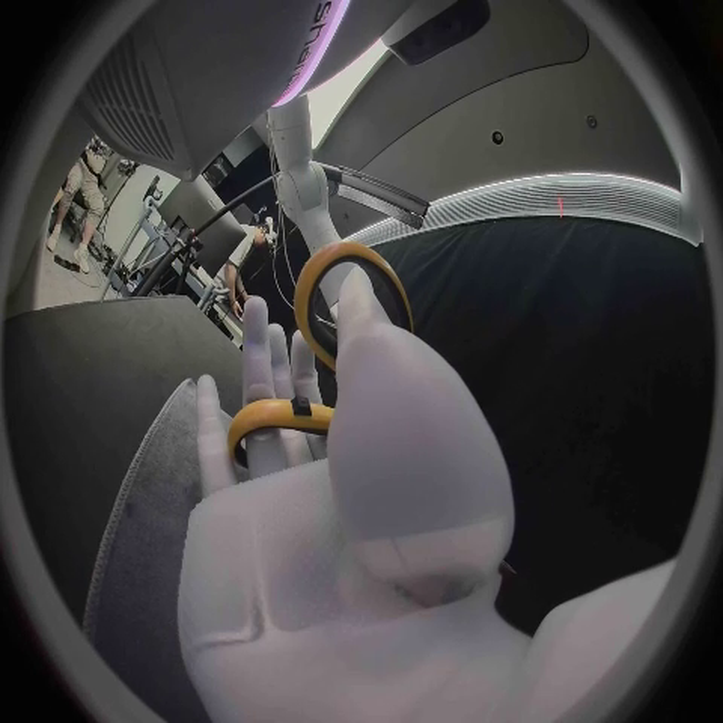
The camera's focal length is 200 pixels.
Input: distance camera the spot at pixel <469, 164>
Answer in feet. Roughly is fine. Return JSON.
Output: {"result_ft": 3}
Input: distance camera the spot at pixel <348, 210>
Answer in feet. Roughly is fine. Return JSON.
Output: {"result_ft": 7}
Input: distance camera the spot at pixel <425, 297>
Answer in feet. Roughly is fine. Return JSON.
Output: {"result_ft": 5}
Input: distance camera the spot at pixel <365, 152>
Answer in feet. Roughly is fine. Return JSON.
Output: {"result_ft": 5}
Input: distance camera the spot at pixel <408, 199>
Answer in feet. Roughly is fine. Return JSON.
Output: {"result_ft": 2}
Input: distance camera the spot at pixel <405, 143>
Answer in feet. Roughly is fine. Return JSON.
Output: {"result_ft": 4}
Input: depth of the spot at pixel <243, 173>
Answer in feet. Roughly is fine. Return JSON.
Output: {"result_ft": 6}
